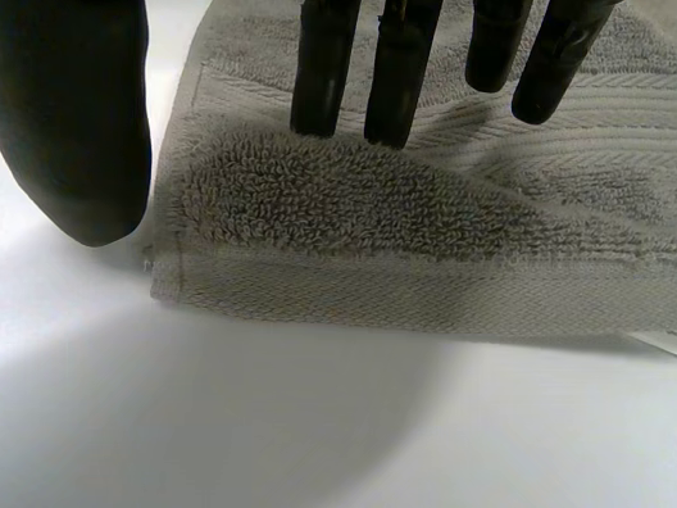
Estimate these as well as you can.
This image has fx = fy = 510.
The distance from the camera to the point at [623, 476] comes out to 0.14 metres.
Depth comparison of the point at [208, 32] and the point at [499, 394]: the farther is the point at [208, 32].
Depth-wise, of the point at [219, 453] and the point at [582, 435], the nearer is the point at [219, 453].
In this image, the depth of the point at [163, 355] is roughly 0.12 metres.
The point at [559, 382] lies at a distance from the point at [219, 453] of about 0.10 metres.
